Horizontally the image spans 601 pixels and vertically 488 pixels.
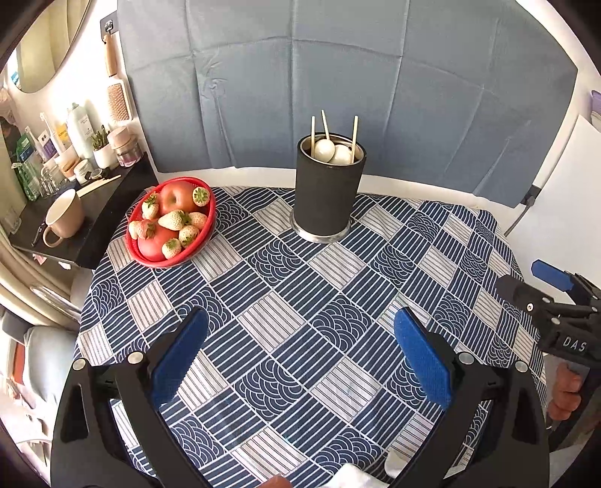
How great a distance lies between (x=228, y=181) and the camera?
0.52m

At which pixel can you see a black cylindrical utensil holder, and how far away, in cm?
(329, 195), 33.8 cm

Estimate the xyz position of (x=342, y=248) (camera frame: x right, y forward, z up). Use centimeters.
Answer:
(7.8, 41.2, -0.7)

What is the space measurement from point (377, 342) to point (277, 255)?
21.6 centimetres

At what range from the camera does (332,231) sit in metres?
0.41

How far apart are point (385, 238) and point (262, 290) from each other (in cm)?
25.0

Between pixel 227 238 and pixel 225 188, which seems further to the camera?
pixel 225 188

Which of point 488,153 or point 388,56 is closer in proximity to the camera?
point 388,56

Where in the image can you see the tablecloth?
(301, 282)

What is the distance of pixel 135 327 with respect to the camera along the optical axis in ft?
0.95

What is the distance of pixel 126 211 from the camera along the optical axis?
43.1cm

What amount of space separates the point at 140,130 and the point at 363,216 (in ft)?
1.91

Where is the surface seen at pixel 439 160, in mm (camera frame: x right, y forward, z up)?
(348, 472, 208)

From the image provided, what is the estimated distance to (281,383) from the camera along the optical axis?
27.2 cm

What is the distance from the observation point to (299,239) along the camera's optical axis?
1.375ft

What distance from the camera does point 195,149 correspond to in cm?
48.9

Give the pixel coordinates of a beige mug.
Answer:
[64, 218]

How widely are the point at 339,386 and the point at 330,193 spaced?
0.28 meters

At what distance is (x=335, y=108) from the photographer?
0.40m
